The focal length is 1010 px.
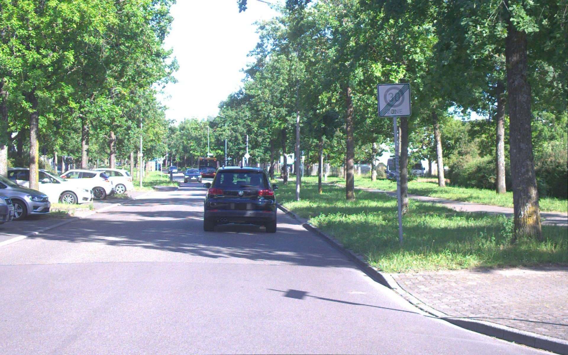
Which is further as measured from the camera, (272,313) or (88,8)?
(88,8)

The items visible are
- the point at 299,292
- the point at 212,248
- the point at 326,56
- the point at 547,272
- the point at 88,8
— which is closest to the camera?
the point at 299,292

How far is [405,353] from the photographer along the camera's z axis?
8.92 metres

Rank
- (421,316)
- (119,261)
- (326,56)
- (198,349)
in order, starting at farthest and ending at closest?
(326,56) > (119,261) > (421,316) > (198,349)

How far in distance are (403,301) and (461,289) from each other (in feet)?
3.75

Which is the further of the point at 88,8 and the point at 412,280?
the point at 88,8

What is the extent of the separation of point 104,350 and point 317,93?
117 feet

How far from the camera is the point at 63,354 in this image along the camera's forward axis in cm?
856

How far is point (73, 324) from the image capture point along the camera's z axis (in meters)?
10.3

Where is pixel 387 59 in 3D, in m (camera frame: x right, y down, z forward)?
(2.89, -3.10, 27.77)

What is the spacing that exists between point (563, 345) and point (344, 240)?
12641 mm

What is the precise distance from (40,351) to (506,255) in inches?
341

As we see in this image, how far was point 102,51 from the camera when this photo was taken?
3679 cm

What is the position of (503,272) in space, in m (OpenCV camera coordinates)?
(3.26, 1.43, 14.88)

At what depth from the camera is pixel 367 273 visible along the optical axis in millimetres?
16210

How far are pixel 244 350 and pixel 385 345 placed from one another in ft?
4.37

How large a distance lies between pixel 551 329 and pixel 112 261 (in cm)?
942

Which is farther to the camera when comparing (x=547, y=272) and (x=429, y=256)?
(x=429, y=256)

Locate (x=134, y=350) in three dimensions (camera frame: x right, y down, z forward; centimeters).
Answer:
(-128, 152, 876)

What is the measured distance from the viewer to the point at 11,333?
9722mm

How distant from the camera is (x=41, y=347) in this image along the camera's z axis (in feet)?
29.2

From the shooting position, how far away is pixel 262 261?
17758 mm

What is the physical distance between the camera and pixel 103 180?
5091 cm
